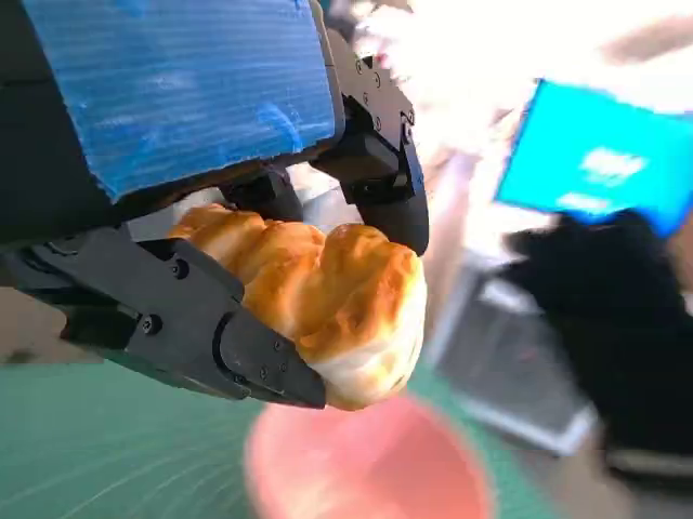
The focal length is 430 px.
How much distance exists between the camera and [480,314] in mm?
1149

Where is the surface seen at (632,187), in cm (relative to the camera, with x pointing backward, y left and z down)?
(-106.2, -72.7, -18.9)

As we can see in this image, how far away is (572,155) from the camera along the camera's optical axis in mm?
1039

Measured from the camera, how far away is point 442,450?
0.39 meters

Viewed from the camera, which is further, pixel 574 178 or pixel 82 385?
pixel 574 178

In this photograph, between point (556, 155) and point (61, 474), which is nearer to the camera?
point (61, 474)

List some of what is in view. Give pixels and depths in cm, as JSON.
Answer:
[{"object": "pink bowl", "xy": [369, 464], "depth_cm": 40.8}]

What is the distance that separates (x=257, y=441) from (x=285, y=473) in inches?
2.06

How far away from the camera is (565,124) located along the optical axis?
1.01 metres

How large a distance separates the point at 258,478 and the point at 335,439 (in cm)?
12.2

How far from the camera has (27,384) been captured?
1.390 ft

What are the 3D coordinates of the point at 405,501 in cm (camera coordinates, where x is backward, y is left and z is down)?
(-38.3, -5.5, 21.7)

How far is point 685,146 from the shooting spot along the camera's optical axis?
3.326ft

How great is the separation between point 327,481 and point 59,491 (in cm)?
22.2

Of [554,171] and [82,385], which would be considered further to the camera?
[554,171]

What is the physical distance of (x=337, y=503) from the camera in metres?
0.37

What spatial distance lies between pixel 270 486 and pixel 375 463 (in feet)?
0.43

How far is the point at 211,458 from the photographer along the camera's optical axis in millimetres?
410
